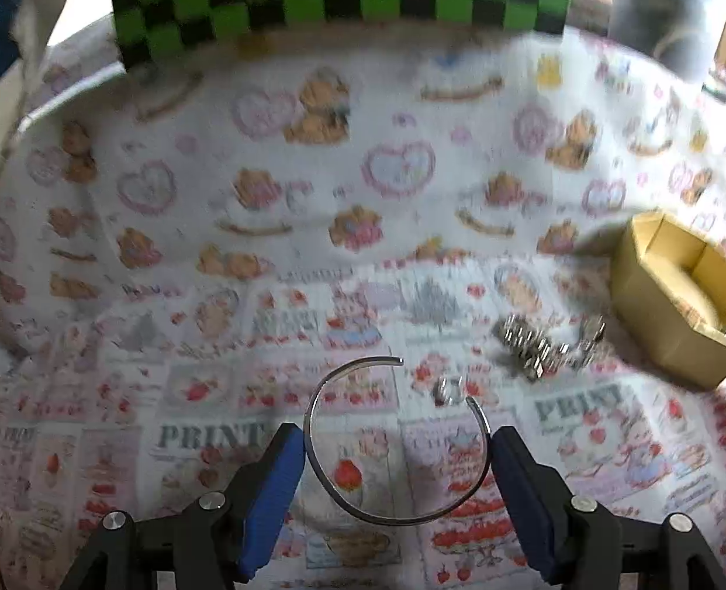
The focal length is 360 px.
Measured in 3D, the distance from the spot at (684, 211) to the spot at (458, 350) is 22.0 centimetres.
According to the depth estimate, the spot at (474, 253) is 21.5 centimetres from the camera.
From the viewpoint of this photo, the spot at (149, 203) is 16.3 centimetres away.
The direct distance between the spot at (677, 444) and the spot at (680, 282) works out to 14.3 centimetres.
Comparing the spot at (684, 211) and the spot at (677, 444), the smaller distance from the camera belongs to the spot at (677, 444).
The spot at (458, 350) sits 16.9 centimetres from the camera.
